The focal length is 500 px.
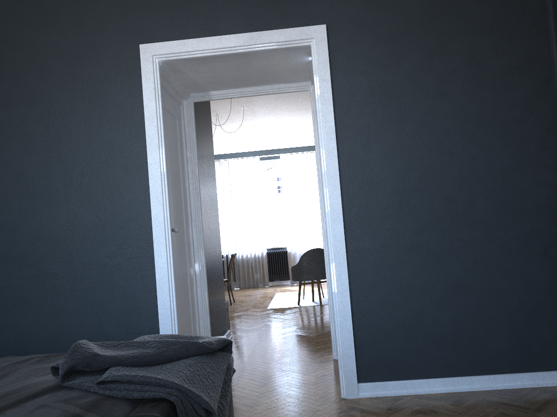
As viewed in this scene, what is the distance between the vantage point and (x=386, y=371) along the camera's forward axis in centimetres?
296

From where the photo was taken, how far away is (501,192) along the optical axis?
2981 mm

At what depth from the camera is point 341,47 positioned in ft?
10.1

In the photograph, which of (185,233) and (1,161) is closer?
(1,161)

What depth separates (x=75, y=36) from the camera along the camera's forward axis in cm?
320

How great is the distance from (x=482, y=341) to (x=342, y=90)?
172 cm

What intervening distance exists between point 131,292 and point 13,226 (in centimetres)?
88

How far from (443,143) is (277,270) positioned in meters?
7.77

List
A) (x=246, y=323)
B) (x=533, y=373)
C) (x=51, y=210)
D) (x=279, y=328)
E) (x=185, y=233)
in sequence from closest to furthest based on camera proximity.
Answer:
1. (x=533, y=373)
2. (x=51, y=210)
3. (x=185, y=233)
4. (x=279, y=328)
5. (x=246, y=323)

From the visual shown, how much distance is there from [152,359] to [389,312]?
1.77 metres

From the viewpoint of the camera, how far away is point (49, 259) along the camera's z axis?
123 inches

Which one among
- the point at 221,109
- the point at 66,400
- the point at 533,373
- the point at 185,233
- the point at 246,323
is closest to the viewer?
the point at 66,400

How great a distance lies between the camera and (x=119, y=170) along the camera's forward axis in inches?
123

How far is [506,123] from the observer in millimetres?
3003

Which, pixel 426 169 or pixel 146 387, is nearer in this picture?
pixel 146 387

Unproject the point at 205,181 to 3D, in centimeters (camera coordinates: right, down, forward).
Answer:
(-69, -25, 464)

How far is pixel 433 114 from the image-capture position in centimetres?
303

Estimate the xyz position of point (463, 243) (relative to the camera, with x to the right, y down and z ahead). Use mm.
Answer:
(1108, 213, 2978)

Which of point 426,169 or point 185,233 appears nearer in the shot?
point 426,169

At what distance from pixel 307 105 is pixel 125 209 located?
5.06 meters

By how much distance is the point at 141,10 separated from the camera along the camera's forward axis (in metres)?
3.18

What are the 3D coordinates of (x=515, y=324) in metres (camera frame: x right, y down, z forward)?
(1.40, 0.69, 2.93)

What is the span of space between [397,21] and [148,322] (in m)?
2.42
